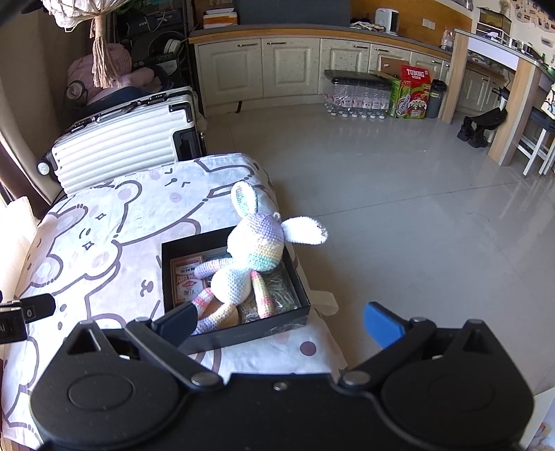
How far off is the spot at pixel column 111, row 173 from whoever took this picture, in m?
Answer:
The camera is 0.636 m from the spot at pixel column 111, row 173.
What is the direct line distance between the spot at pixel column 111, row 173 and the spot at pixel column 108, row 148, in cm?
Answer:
About 8.5 cm apart.
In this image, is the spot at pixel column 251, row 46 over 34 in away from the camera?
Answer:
yes
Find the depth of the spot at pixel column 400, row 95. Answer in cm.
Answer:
126.8 cm from the camera.
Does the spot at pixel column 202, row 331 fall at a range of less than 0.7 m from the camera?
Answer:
yes
